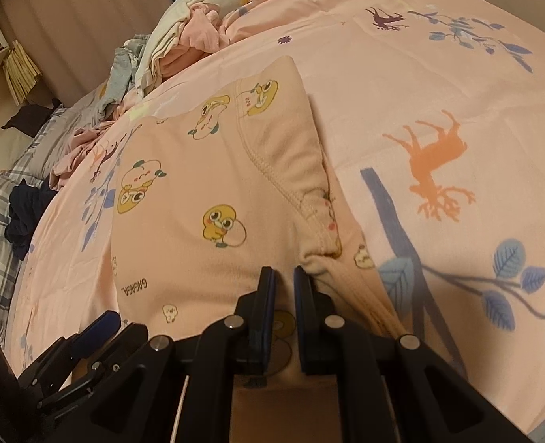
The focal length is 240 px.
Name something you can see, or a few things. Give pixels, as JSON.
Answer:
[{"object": "plaid pillow", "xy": [3, 209]}]

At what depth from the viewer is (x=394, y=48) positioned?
0.20m

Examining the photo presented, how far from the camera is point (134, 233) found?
14.9cm

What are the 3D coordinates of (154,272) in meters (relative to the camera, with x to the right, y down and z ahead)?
(-0.073, 0.031, 0.134)

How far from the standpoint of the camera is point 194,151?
0.17 meters

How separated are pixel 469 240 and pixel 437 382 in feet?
0.23

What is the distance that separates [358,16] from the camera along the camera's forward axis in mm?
288

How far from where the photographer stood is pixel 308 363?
0.06 meters

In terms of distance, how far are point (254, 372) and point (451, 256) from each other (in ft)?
0.31

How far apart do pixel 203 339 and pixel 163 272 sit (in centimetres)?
7.6

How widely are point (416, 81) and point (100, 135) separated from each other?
784 millimetres

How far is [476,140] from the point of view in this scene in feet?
0.35

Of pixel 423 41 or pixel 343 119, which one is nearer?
pixel 343 119

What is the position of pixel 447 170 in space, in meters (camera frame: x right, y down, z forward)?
(0.098, -0.028, 0.108)

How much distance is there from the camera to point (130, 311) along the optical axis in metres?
0.14

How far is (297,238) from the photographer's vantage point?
0.12 metres

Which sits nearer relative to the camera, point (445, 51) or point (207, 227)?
point (207, 227)

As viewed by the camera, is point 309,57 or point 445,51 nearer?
point 445,51
